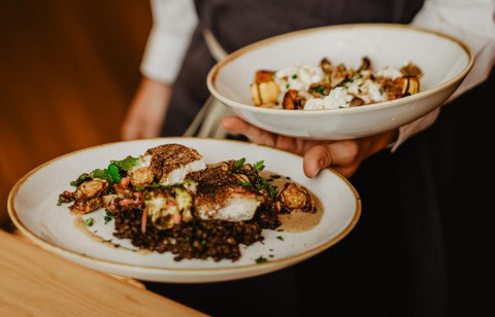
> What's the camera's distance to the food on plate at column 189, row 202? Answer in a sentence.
From where the picture was taken, the food on plate at column 189, row 202 is about 61.5 cm away.
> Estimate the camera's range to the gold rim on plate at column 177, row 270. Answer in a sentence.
The camera is separated from the gold rim on plate at column 177, row 270 by 54.3 cm.
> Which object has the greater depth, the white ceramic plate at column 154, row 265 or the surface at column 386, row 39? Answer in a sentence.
From the camera's viewpoint, the farther of the white ceramic plate at column 154, row 265 and the surface at column 386, row 39 is the surface at column 386, row 39.
